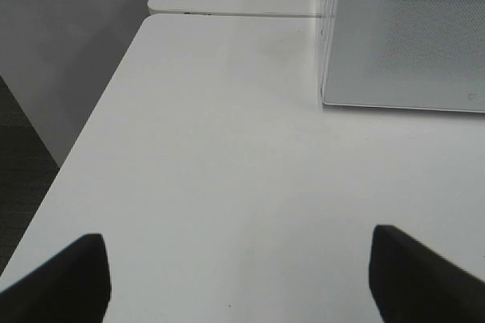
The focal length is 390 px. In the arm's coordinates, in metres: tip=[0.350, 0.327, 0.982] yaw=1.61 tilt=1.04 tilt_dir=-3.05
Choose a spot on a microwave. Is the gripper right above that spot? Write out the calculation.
Microwave: pixel (412, 52)
Going straight down, the gripper lands: below the image
Offset right in the image ≈ 0.173 m
Offset up in the image ≈ 0.309 m
Image right, in the arm's axes = (cos(yaw), sin(yaw)) = (cos(1.61), sin(1.61)) = (-0.039, 0.999)
Image up, in the arm's axes = (-sin(yaw), cos(yaw)) = (-0.999, -0.039)
Move = offset right × image right + offset up × image up = 0.173 × (-0.039, 0.999) + 0.309 × (-0.999, -0.039) = (-0.315, 0.161) m
New position = tip + move = (0.350, 0.327) + (-0.315, 0.161) = (0.035, 0.488) m
Length of the move = √((-0.315)² + 0.161²) = 0.354 m
Lined up (within 0.02 m)? 0.354 ≥ 0.02, so no
